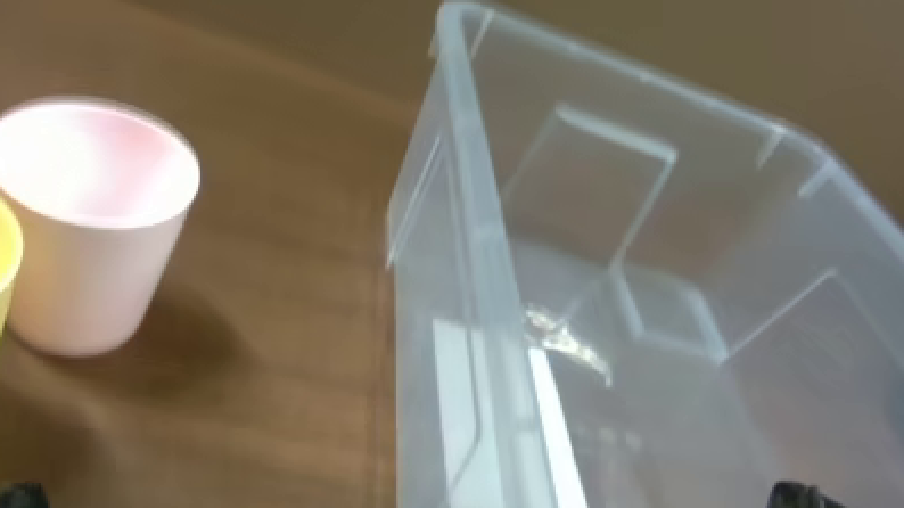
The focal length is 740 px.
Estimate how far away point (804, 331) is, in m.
0.454
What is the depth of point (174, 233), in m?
0.282
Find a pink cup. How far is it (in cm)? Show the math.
Pixel: (92, 162)
Endpoints: (82, 98), (119, 346)
Size in pixels = sqrt((119 - 82)**2 + (346 - 98)**2) = 251 px
Physical size ~ 10.3 cm
Distance = focal length * physical size / size in pixels = 740 * 10.3 / 251 = 30.4 cm
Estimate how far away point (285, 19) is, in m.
0.564
